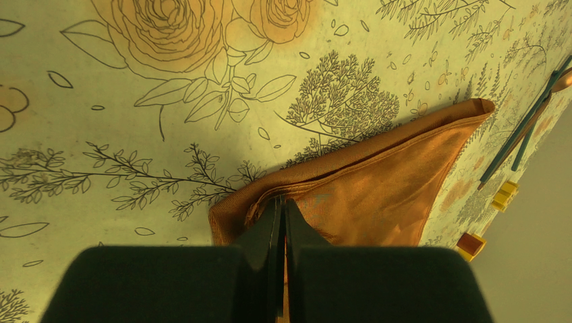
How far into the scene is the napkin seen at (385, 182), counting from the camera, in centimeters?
21.0 cm, roughly.
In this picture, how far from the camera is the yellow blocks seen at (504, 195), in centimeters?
I'd estimate 50.9 cm.
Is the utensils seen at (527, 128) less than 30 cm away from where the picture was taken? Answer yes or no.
No.
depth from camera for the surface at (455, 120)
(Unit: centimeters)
Somewhere near 21.8 cm.
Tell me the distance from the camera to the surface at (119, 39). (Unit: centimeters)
It's 8.1 cm away.
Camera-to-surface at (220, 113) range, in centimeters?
Approximately 11.0 cm.
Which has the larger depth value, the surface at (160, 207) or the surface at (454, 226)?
The surface at (454, 226), by depth.
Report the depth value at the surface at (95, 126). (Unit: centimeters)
Depth: 8.7 cm.
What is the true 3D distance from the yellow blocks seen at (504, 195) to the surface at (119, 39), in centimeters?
Somewhere around 61.5 cm.
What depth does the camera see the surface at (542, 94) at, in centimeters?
Roughly 37.9 cm from the viewpoint.
